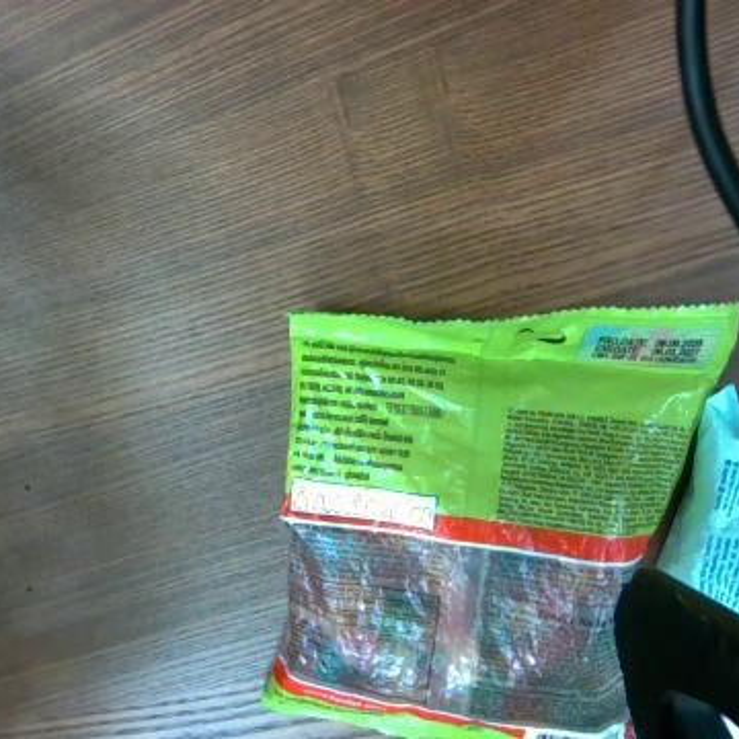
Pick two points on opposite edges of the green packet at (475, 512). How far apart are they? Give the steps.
Actual size ≈ 12.3 cm
Opposite edges: (285, 498), (655, 526)
Apparent size = √((655 - 285)² + (526 - 498)²) = 371 px
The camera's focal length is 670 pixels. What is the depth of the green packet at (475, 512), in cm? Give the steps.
Depth = focal length × actual size / apparent size = 670 × 12.3 / 371 = 22.2 cm
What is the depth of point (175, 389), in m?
0.264
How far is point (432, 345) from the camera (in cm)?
22.2
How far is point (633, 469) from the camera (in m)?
0.214
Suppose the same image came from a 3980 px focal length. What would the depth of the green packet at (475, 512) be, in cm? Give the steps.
Depth = focal length × actual size / apparent size = 3980 × 12.3 / 371 = 132.0 cm
